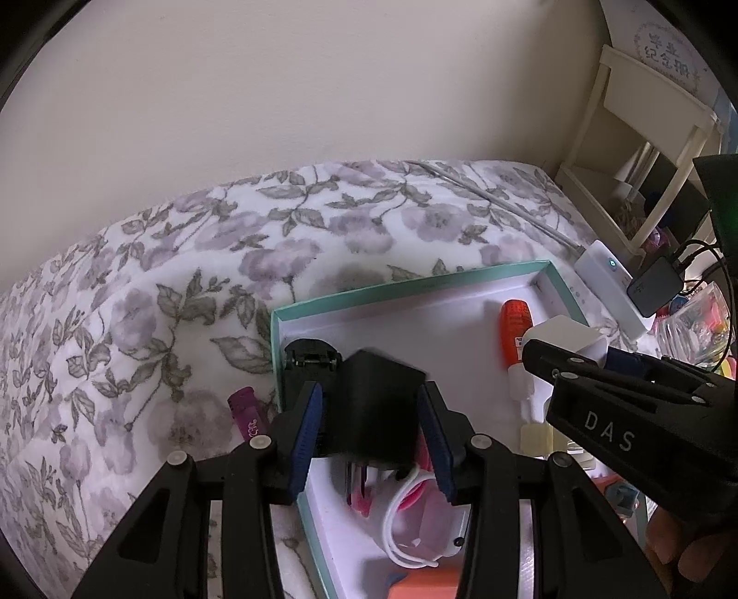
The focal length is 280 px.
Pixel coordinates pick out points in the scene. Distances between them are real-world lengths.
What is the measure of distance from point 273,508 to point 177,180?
0.38m

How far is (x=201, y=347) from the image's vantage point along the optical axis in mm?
189

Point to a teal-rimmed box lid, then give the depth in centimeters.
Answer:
[415, 288], 19.5 centimeters

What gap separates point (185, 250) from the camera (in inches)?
9.34

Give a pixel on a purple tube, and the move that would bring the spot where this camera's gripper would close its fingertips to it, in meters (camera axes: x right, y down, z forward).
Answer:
(249,414), offset (-0.074, 0.027, 0.029)

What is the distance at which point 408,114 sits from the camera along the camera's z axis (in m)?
0.29

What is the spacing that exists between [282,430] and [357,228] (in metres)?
0.21

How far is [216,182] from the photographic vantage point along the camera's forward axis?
0.974 ft

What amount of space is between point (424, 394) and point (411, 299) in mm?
105

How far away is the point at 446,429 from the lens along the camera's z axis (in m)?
0.09

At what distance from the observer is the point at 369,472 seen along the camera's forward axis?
0.14 metres

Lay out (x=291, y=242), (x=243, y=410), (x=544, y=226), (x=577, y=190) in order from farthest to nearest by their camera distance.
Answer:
(x=577, y=190) → (x=544, y=226) → (x=291, y=242) → (x=243, y=410)

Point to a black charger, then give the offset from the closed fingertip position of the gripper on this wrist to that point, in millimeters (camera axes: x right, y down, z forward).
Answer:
[376, 414], offset (4, 6, -19)

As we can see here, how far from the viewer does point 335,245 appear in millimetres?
241

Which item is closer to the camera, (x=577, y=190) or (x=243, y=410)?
(x=243, y=410)

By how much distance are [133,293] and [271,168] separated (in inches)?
8.73

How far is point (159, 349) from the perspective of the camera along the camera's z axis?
7.31 inches

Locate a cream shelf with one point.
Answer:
(645, 152)

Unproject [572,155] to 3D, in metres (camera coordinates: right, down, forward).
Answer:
(0.361, -0.285, 0.341)

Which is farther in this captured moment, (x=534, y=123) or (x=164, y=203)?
(x=534, y=123)

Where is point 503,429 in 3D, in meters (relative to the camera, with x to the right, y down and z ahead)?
(0.091, 0.076, 0.164)
